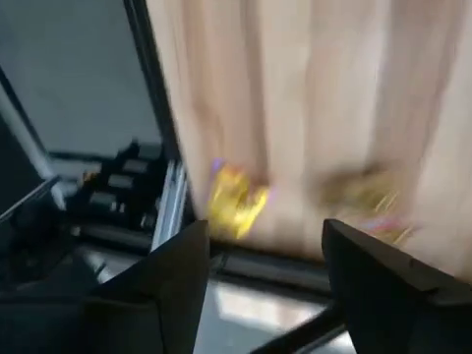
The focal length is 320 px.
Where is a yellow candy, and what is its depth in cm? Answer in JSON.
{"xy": [236, 200], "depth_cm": 33.9}
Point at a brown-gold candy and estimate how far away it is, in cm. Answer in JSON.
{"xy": [363, 197], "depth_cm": 29.2}
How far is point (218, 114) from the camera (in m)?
0.289
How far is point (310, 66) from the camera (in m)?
0.238
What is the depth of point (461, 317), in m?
0.048
